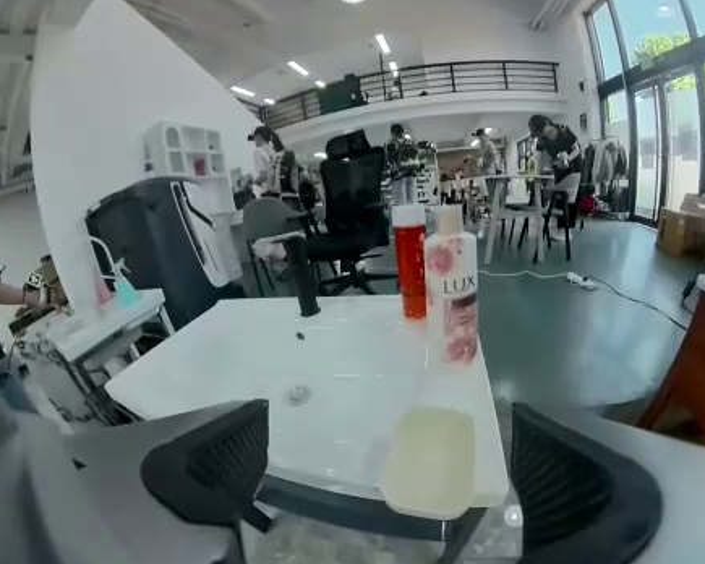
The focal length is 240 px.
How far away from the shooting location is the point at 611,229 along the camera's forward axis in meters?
2.394

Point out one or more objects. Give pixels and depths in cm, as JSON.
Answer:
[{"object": "red bottle", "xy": [410, 263], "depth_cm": 40.6}, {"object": "pink-and-white bottle", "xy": [451, 295], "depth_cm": 25.6}, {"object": "black faucet", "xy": [307, 282], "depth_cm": 52.8}]

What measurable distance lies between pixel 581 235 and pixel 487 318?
2.493m

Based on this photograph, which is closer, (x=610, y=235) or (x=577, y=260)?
(x=577, y=260)

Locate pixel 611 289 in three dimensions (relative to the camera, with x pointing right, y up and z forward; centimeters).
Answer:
(176.2, -4.3, 113.0)

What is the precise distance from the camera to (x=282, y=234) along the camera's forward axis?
1669mm

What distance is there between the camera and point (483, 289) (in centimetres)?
151.3

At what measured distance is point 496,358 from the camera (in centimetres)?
91.7

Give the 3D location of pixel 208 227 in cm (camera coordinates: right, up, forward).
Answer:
(-100.9, 37.5, 160.0)

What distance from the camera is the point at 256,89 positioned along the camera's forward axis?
5.553m

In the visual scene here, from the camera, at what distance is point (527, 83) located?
385.9 cm

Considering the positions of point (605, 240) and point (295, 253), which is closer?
point (295, 253)

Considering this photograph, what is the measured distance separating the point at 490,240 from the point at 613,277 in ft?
3.440

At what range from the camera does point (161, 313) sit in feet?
3.246

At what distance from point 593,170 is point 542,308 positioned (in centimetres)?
430.0

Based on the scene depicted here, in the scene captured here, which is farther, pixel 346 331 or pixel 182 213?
pixel 182 213

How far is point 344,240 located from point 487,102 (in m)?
5.650

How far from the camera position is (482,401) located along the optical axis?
0.799ft
